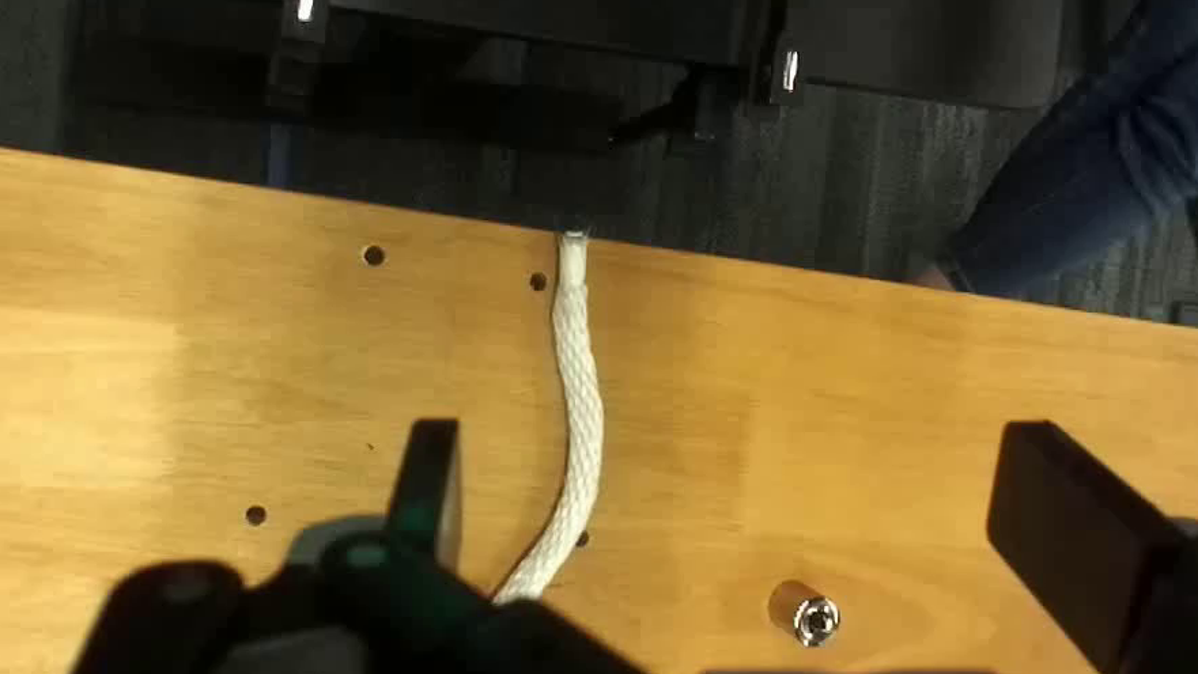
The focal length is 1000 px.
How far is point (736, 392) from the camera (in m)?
0.52
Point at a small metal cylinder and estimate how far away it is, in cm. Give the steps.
Pixel: (798, 608)
Opposite edges: (774, 591), (833, 635)
Apparent size = √((833 - 774)² + (635 - 591)²) = 74 px
True size ≈ 3.6 cm
Distance from the camera = focal length × true size / apparent size = 1000 × 3.6 / 74 = 48.6 cm
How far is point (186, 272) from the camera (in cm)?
44.8
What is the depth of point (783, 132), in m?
1.31
